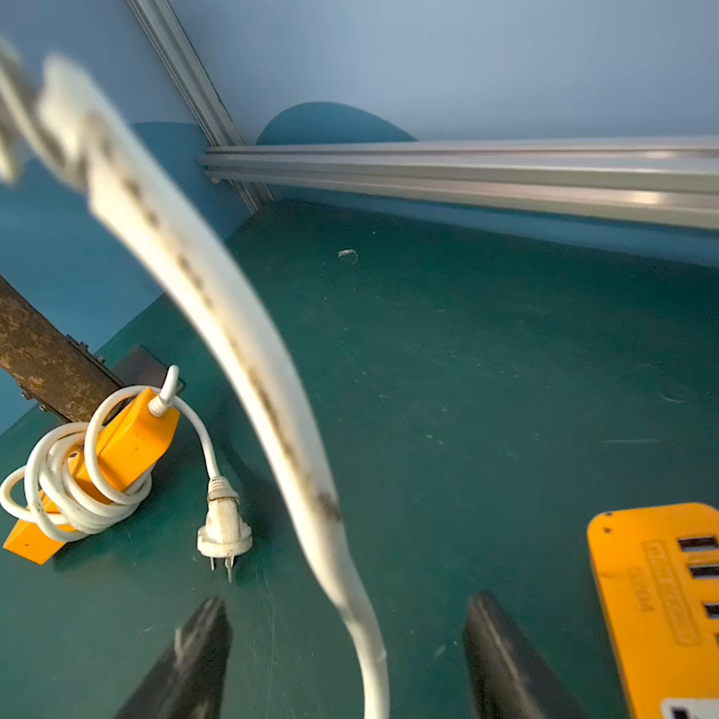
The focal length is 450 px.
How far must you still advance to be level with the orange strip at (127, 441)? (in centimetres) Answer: Approximately 20.5 centimetres.
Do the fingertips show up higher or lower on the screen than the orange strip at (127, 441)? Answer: Lower.
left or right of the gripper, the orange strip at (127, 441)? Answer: left
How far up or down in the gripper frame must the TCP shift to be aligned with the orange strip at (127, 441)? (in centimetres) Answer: Down 9.4 centimetres.
